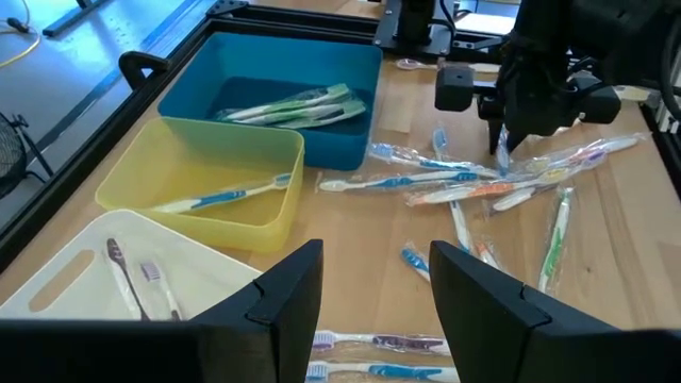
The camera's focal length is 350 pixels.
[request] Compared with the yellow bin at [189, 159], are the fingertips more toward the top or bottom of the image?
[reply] The fingertips are nearer the bottom of the image than the yellow bin at [189, 159].
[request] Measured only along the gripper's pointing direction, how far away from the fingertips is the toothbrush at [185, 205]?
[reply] The forward offset of the toothbrush at [185, 205] from the gripper's fingertips along the gripper's axis is 253 mm.
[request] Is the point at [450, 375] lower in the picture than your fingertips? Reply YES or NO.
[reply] YES.
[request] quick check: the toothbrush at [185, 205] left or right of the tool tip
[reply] Horizontally, the toothbrush at [185, 205] is offset from the gripper to the left.
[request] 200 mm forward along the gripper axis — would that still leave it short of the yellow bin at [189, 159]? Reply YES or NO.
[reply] YES.
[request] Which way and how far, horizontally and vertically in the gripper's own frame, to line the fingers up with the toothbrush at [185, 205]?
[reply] In gripper coordinates, pointing the fingers straight at the toothbrush at [185, 205] calls for a shift of 184 mm left and 84 mm down.
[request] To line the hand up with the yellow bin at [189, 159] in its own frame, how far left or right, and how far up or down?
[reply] Aligning the claw with the yellow bin at [189, 159] in the gripper's own frame takes 205 mm left and 50 mm down.
